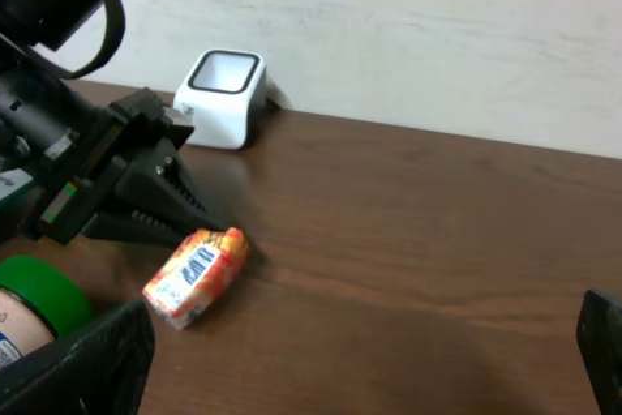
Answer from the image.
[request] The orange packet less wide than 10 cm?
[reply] yes
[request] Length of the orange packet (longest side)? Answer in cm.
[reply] 6.8
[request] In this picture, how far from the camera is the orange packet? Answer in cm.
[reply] 25.8
